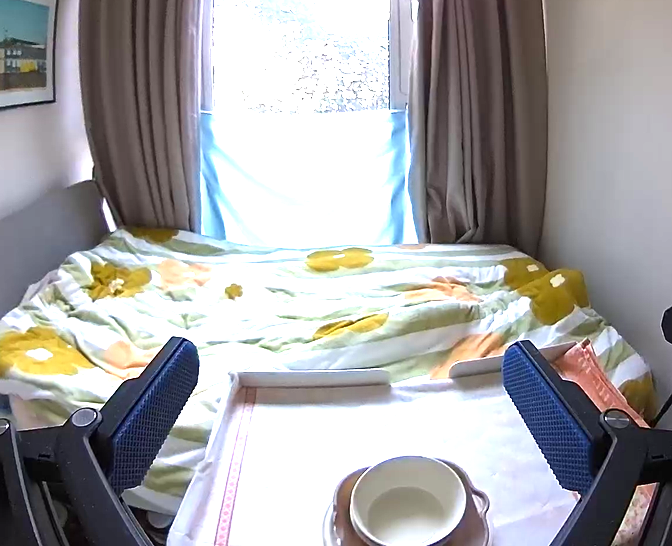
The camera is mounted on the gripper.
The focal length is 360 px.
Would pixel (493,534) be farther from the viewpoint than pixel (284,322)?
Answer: no
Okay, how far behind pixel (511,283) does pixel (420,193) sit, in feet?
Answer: 1.5
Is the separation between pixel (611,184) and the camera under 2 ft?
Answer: no
